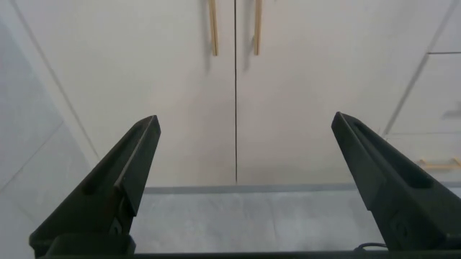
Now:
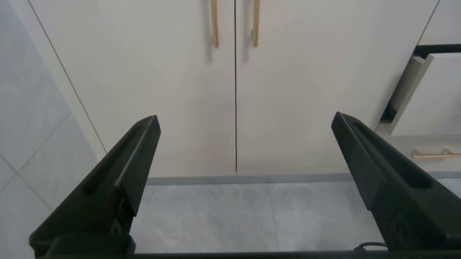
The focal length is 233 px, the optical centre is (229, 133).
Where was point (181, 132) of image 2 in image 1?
[179, 141]
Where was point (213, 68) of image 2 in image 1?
[212, 76]
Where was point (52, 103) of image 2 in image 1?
[42, 113]
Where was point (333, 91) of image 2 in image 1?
[337, 99]
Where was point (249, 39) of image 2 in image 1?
[250, 46]
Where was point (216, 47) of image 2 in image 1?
[215, 55]
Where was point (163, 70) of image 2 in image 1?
[159, 78]
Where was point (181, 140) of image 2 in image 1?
[178, 149]
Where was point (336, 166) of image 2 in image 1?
[340, 175]
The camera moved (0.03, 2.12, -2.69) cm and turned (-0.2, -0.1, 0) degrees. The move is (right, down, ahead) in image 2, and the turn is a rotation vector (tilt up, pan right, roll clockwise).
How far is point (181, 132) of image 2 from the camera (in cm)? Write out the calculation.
Match in image 1: (179, 141)
Lens distortion: small
Without the rotation = (179, 141) rotated by (0.2, 0.1, 0) degrees = (179, 140)
Shift in y = 140 - 132 = 8 px, too small to triangulate
Estimated depth ≈ 62.4 cm
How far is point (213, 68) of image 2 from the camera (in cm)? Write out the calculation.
Match in image 1: (212, 76)
Lens distortion: small
Without the rotation = (212, 76) rotated by (0.2, 0.1, 0) degrees = (212, 75)
Shift in y = 75 - 68 = 7 px, too small to triangulate
Estimated depth ≈ 51.0 cm
